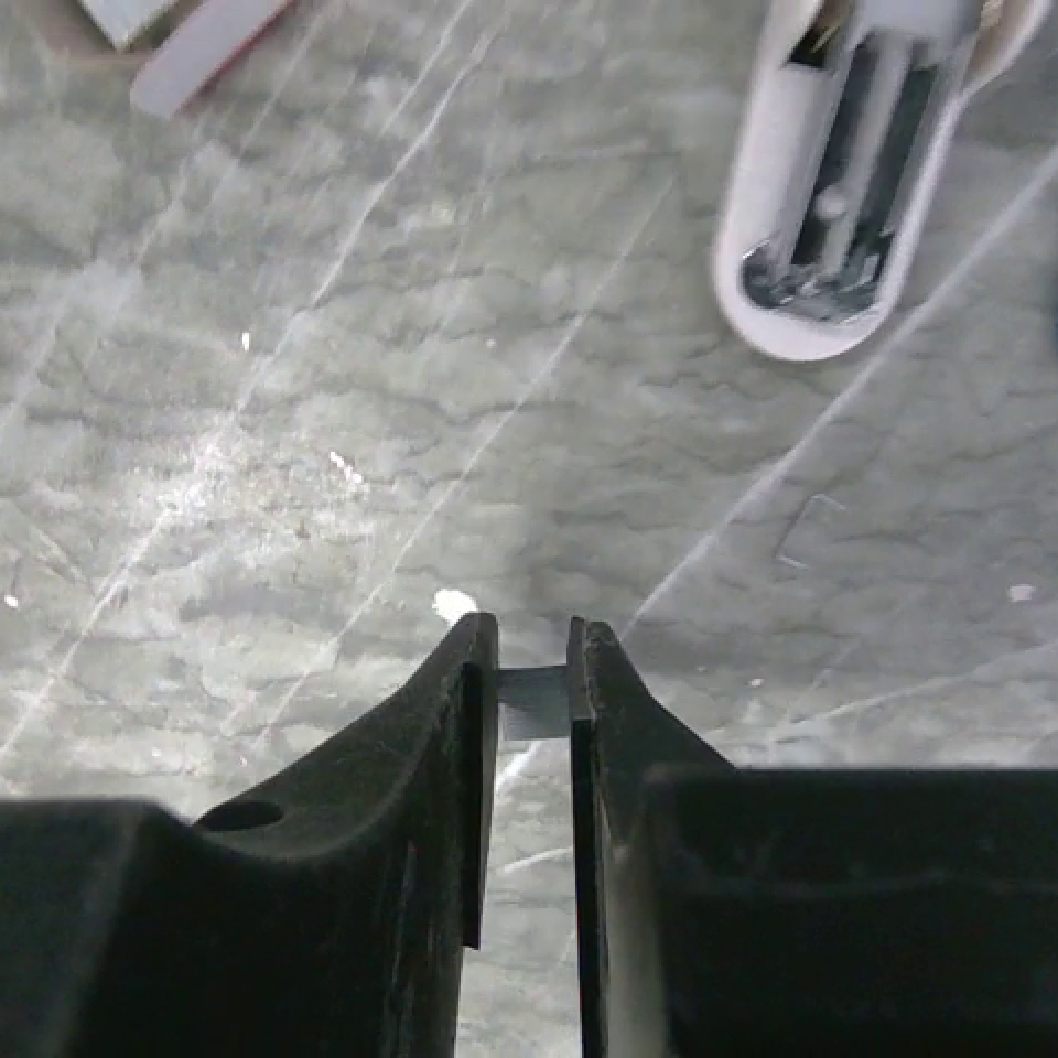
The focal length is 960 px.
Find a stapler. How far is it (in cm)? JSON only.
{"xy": [871, 67], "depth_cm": 11.9}
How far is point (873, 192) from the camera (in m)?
0.13
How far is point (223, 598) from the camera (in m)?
0.16
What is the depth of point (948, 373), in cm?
15.1
